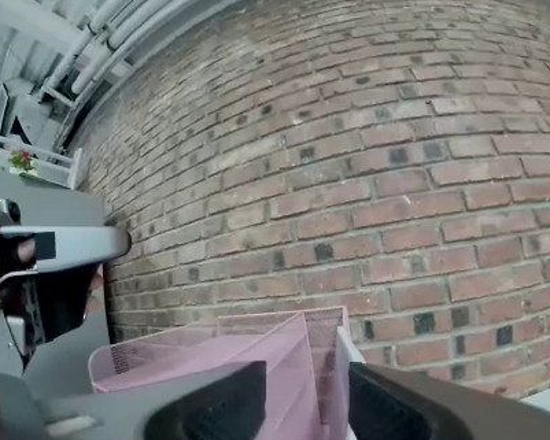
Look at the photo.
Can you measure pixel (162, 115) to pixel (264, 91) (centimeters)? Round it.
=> It's about 48 centimeters.
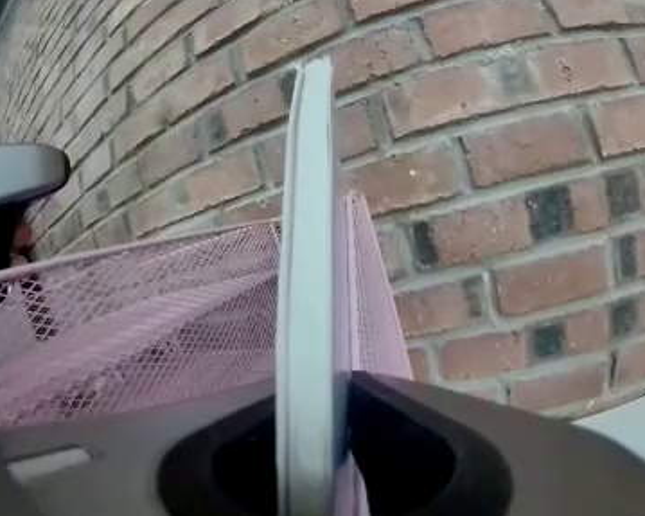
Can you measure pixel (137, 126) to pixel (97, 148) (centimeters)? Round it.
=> It's about 12 centimeters.
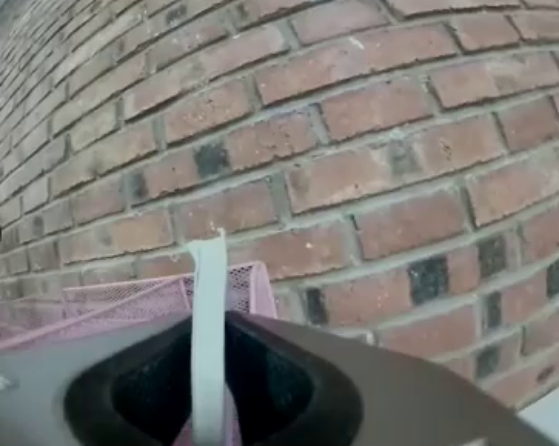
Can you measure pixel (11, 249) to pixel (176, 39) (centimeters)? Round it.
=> It's about 55 centimeters.
